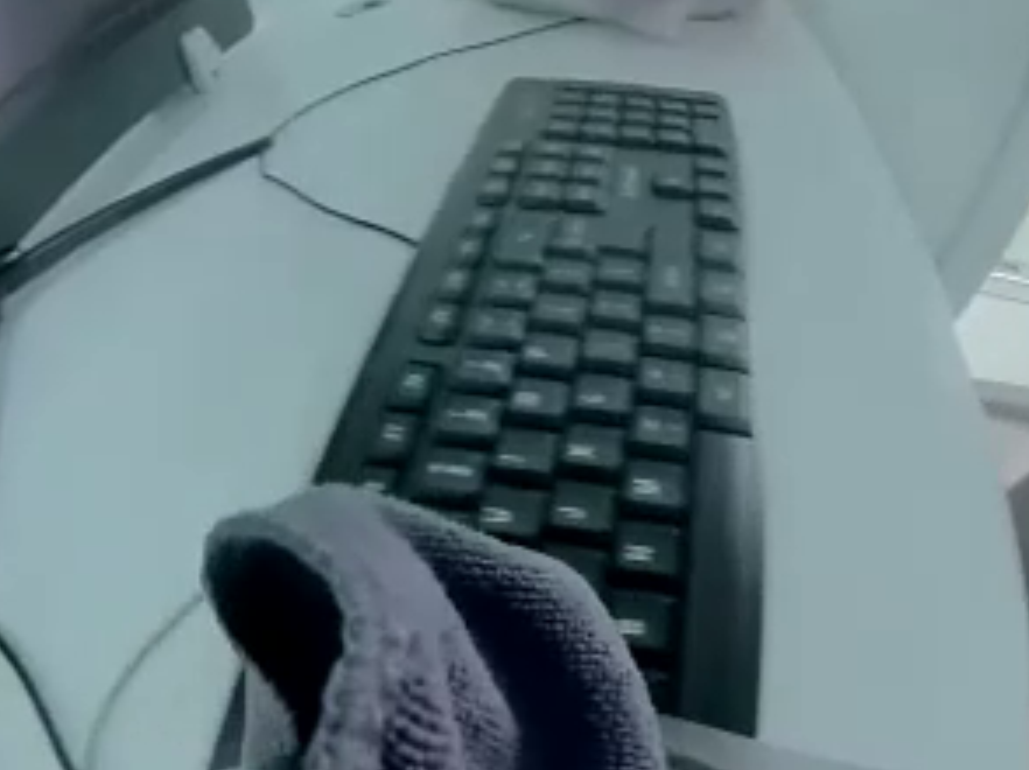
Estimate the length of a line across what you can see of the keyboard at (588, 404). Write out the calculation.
Physical size ≈ 12.4 cm
Opposite edges: (350, 399), (752, 409)
Size in the image = √((752 - 350)² + (409 - 399)²) = 402 px
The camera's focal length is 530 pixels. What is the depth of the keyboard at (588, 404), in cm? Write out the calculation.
Distance from the camera = focal length · physical size / size in the image = 530 · 12.4 / 402 = 16.3 cm
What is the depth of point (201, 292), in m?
0.23
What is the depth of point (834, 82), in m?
0.30
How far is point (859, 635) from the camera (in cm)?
13.1
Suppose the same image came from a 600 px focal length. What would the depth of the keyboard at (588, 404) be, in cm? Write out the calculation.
Distance from the camera = focal length · physical size / size in the image = 600 · 12.4 / 402 = 18.5 cm
